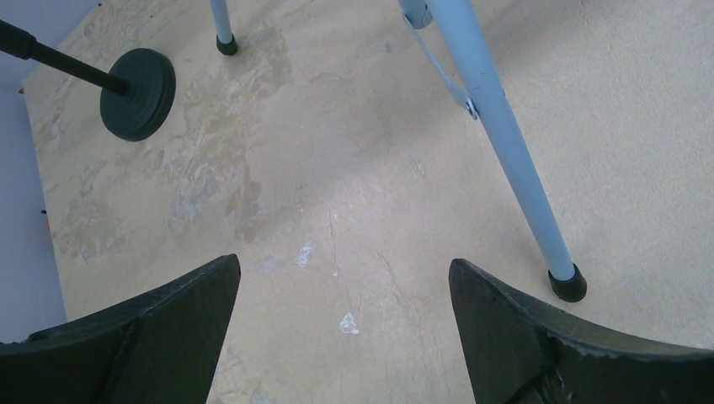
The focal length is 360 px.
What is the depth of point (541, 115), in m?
0.259
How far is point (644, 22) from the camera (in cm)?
24.2
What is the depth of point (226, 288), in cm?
13.2
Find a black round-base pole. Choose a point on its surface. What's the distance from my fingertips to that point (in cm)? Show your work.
Where the fingertips would meet: at (343, 263), depth ≈ 14.8 cm
Black round-base pole: at (571, 289), depth ≈ 22.2 cm
Forward = object depth - fingertip depth = 22.2 - 14.8 = 7.4 cm
Right of the fingertips ≈ 13.6 cm
Down from the fingertips ≈ 2.9 cm
Distance = sqrt(forward^2 + right^2 + down^2) = sqrt(7.4^2 + 13.6^2 + 2.9^2) = 15.8 cm
